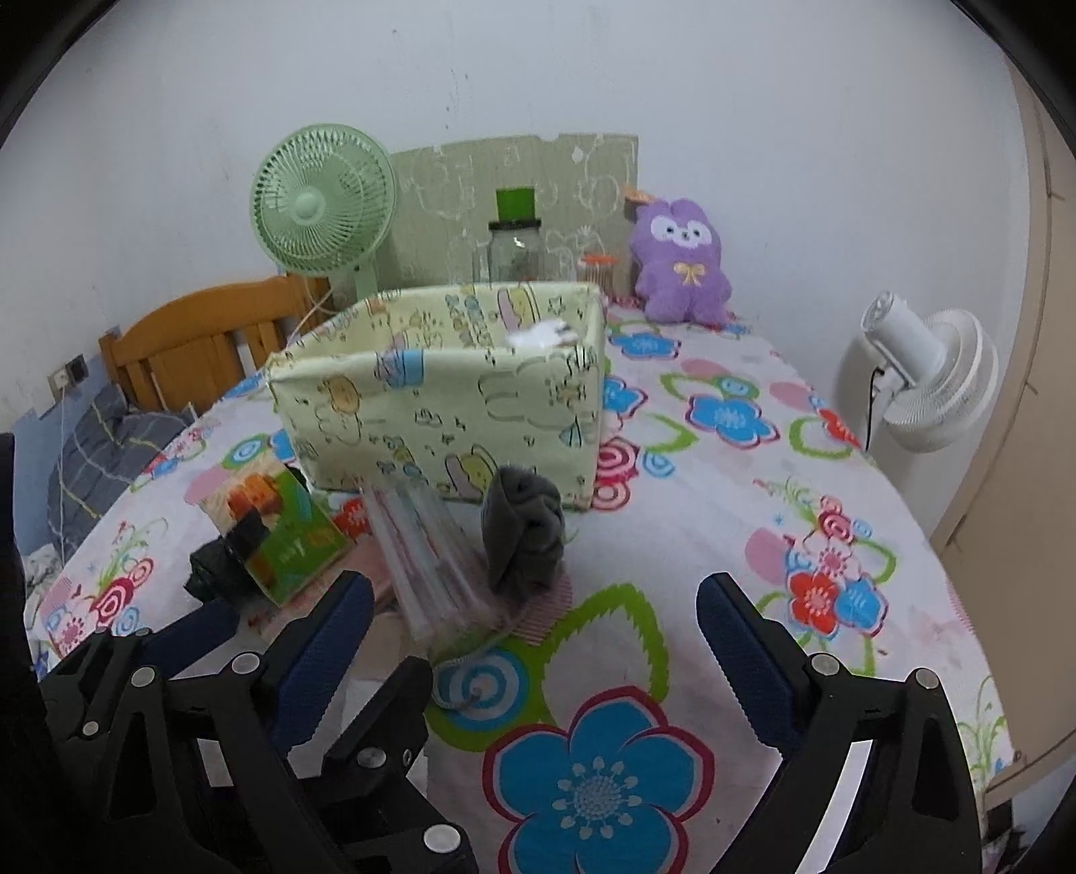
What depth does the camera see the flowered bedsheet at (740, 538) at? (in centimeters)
21.1 centimeters
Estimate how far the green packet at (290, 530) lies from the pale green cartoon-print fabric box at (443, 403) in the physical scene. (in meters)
0.105 meters
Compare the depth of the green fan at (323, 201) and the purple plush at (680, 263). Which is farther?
The purple plush
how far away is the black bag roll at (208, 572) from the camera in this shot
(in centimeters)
16.6 centimeters
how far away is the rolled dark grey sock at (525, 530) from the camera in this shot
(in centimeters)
16.9 centimeters
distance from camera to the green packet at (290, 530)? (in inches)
7.3 inches
